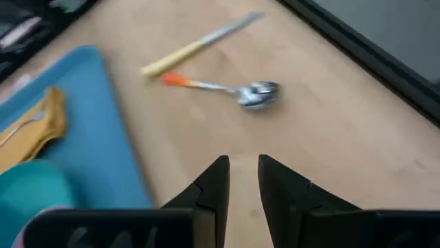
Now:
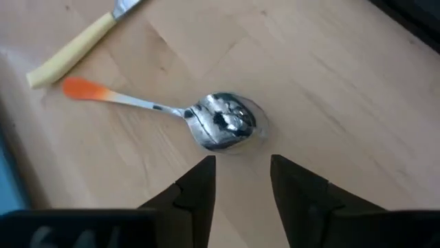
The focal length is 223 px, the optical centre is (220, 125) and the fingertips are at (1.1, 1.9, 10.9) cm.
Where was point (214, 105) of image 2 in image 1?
[255, 85]
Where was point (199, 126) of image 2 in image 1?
[243, 96]
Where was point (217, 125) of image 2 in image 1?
[254, 94]
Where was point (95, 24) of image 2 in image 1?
[188, 47]
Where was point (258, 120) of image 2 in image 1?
[277, 93]
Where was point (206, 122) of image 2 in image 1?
[248, 93]
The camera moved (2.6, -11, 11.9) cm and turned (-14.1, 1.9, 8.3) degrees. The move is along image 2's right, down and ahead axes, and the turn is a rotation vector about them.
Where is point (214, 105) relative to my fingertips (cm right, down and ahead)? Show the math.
In image 1: (255, 85)
Lens distortion: small
With the camera's turn undone = (255, 85) rotated by (14.1, -1.9, -8.3) degrees = (239, 20)
Disparity in y = 20 − 105 = -85 px
Pixels from centre = 20 − 125 = -105 px
Depth = (focal length × move down − pixels from centre × move ahead) ÷ disparity = (223 × (-11) − (-105) × 11.9) ÷ (-85) = (-2453 − (-1249.5)) ÷ (-85) = -1203.5 ÷ (-85) = 14.2 cm
Right of the camera = (x − centre x) × depth ÷ focal length = (214 − 220) × 14.2 ÷ 223 = -0.4 cm
Down from the camera = (y − centre y) × depth ÷ focal length = (105 − 125) × 14.2 ÷ 223 = -1.3 cm
Offset = (right, down, depth) − fingertips = (-0.4, -1.3, 14.2) − (1.1, 1.9, 10.9) = (-1.5, -3.2, 3.3) cm
If I closed now, would that point be between the fingertips? no
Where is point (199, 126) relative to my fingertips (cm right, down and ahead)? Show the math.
In image 1: (243, 96)
Lens distortion: small
With the camera's turn undone = (243, 96) rotated by (14.1, -1.9, -8.3) degrees = (228, 35)
Disparity in y = 35 − 126 = -91 px
Pixels from centre = 35 − 125 = -90 px
Depth = (focal length × move down − pixels from centre × move ahead) ÷ disparity = (223 × (-11) − (-90) × 11.9) ÷ (-91) = (-2453 − (-1071)) ÷ (-91) = -1382 ÷ (-91) = 15.2 cm
Right of the camera = (x − centre x) × depth ÷ focal length = (199 − 220) × 15.2 ÷ 223 = -1.4 cm
Down from the camera = (y − centre y) × depth ÷ focal length = (126 − 125) × 15.2 ÷ 223 = 0.1 cm
Offset = (right, down, depth) − fingertips = (-1.4, 0.1, 15.2) − (1.1, 1.9, 10.9) = (-2.5, -1.8, 4.3) cm
If I closed now, would that point be between the fingertips? no
